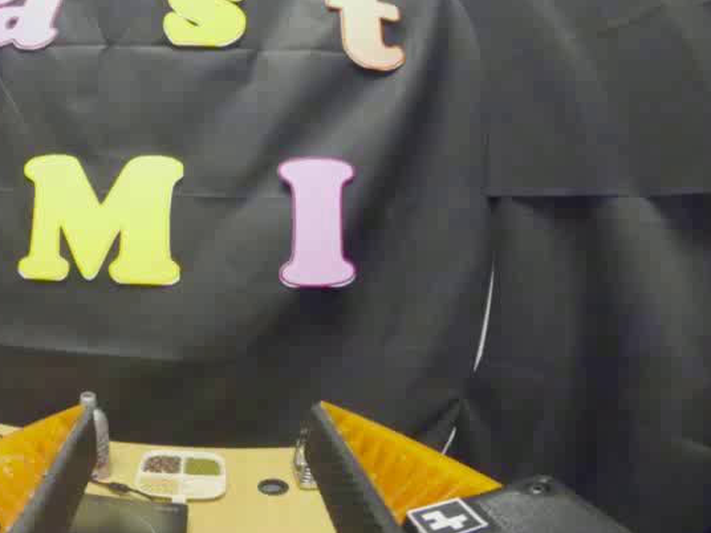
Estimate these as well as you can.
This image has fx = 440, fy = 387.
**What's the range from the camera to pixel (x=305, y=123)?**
Approx. 86.8 cm

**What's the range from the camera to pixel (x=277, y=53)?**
Approx. 84.7 cm

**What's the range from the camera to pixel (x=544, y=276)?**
Approx. 85.2 cm

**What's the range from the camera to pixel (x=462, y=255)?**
Approx. 97.4 cm

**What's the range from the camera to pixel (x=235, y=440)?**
Approx. 84.6 cm

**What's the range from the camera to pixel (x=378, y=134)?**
Approx. 89.9 cm

